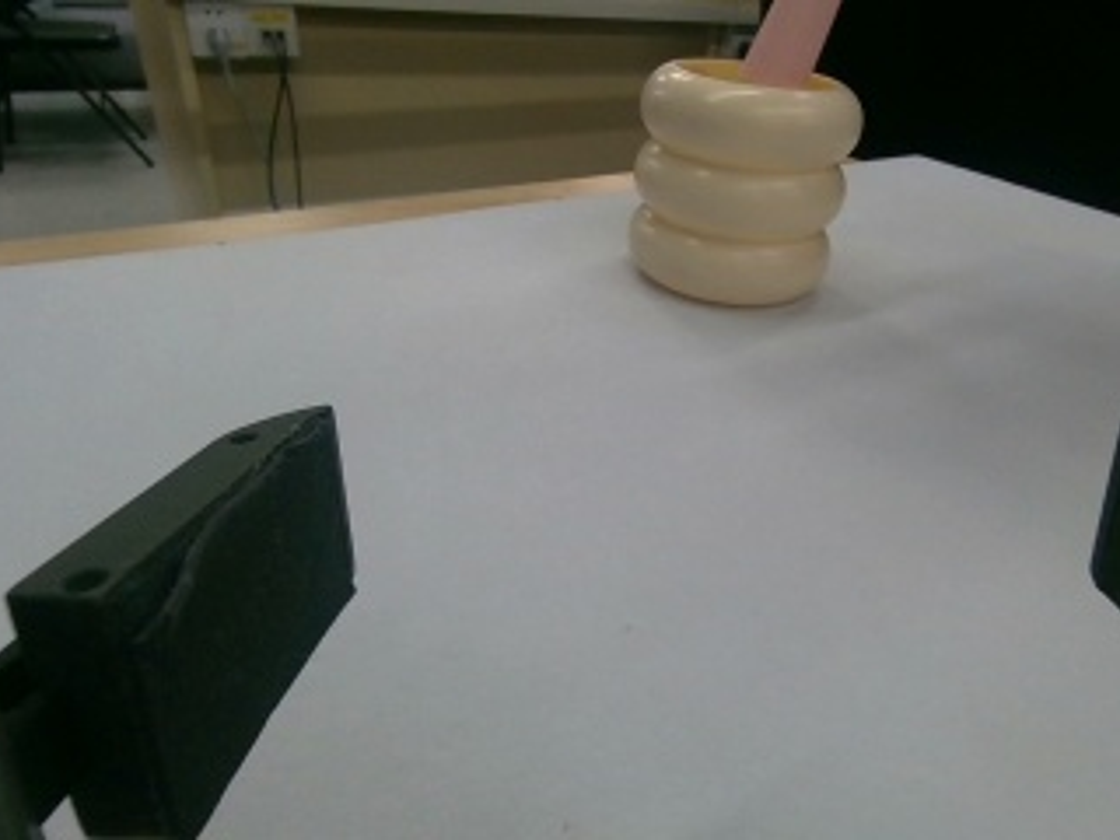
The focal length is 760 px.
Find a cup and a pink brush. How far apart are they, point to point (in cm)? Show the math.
Cup: pixel (740, 183), depth ≈ 33.6 cm
Pink brush: pixel (782, 61), depth ≈ 35.5 cm
Difference in the image plane ≈ 6.8 cm
Depth difference = 35.5 − 33.6 = 1.9 cm
Distance = √(difference in the image plane² + depth difference²) = √(6.8² + 1.9²) = 7.1 cm
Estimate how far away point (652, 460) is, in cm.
25.7
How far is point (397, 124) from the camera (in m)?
1.51
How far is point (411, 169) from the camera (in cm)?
156.4
